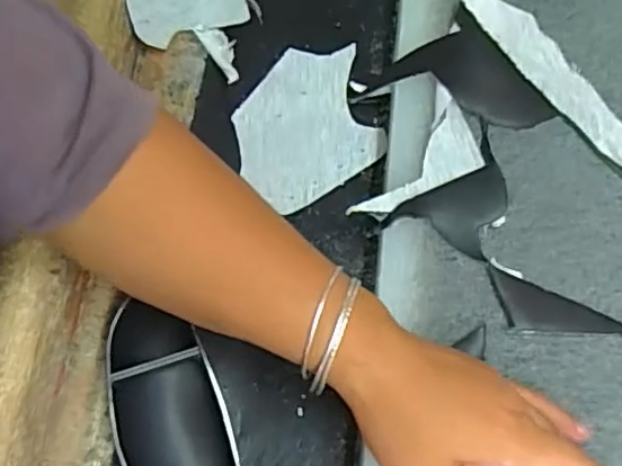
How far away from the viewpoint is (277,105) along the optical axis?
0.494m

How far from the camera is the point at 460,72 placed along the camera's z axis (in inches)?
17.92

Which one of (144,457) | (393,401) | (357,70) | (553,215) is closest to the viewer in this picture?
(393,401)

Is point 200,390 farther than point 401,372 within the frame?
Yes

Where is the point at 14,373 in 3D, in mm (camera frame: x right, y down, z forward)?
(-167, 79, 373)

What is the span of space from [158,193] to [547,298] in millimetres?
242

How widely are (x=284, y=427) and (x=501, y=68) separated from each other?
285mm

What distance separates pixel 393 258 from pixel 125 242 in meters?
0.169

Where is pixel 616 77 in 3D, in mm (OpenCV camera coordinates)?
(216, -110, 468)

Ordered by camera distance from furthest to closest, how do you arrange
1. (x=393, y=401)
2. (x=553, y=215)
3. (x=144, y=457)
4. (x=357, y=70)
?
1. (x=357, y=70)
2. (x=553, y=215)
3. (x=144, y=457)
4. (x=393, y=401)

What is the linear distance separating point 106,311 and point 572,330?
291 mm

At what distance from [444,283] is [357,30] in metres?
0.225

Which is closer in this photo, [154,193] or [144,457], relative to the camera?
[154,193]

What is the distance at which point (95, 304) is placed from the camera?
42.5cm

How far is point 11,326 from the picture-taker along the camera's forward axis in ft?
1.240

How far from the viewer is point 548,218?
0.430 metres

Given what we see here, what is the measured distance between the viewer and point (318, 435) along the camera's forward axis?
0.413 m

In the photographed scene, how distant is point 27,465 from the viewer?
0.380 m

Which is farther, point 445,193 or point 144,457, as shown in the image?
point 445,193

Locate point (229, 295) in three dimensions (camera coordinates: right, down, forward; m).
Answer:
(-0.042, 0.032, 0.344)

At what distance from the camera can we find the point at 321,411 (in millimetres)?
416

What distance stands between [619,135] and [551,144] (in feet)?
0.145

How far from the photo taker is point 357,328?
345 millimetres
